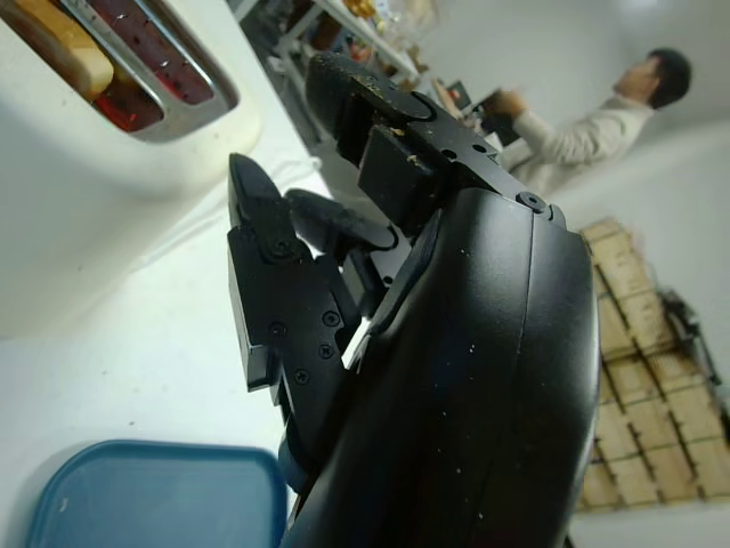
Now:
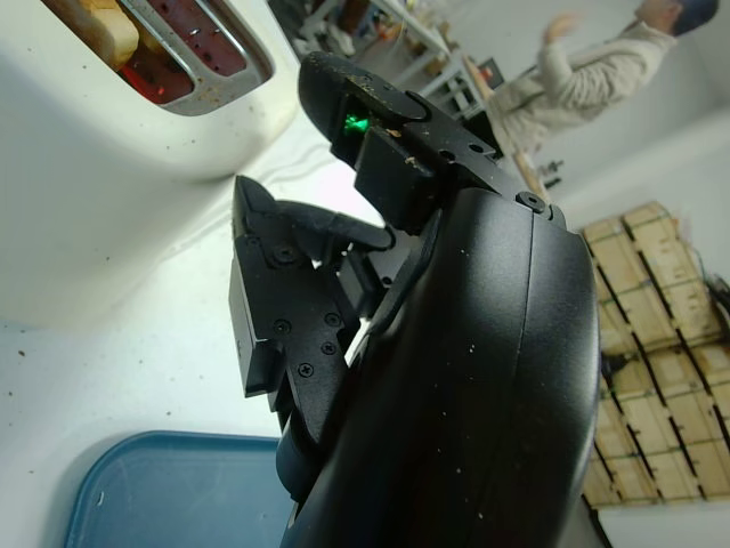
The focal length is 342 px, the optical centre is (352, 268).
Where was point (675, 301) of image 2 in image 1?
[631, 312]
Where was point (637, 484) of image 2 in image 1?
[599, 491]
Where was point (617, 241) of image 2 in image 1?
hidden
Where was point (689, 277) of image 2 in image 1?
[643, 289]
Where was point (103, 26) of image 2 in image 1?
[80, 63]
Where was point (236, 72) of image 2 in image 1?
[203, 101]
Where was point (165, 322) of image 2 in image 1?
[131, 333]
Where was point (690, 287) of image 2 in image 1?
[644, 298]
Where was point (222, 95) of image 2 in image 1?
[190, 122]
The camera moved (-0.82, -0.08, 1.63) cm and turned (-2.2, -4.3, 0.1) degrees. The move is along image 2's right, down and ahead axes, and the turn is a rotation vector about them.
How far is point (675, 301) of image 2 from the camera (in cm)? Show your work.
Same point in image 1: (631, 312)
Lens distortion: small
With the camera's turn undone = (631, 312) rotated by (2.2, 4.3, -0.1) degrees = (675, 301)
Disparity in x = 675 − 675 = 0 px, too small to triangulate
Depth by eye ≈ 232.1 cm
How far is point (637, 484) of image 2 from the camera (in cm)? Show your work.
Same point in image 1: (599, 491)
Lens distortion: too large to triangulate
Depth by eye ≈ 243.9 cm
